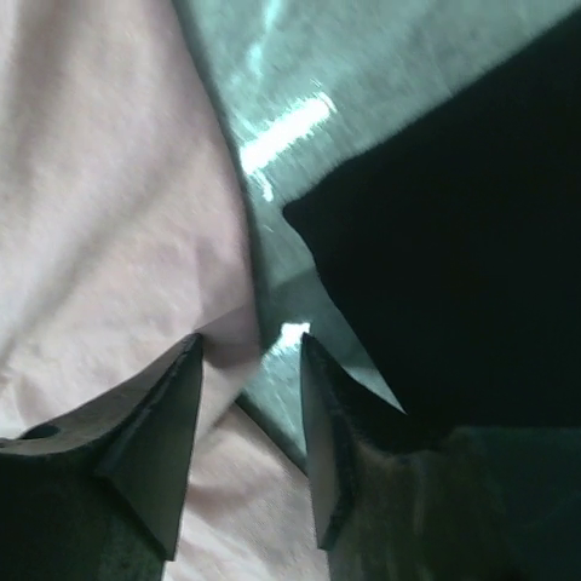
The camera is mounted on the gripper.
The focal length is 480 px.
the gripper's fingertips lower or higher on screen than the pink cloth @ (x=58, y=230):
Lower.
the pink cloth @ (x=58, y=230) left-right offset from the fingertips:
Left by 7.3 cm.
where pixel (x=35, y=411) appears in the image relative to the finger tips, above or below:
Below.
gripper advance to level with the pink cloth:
4.9 cm.
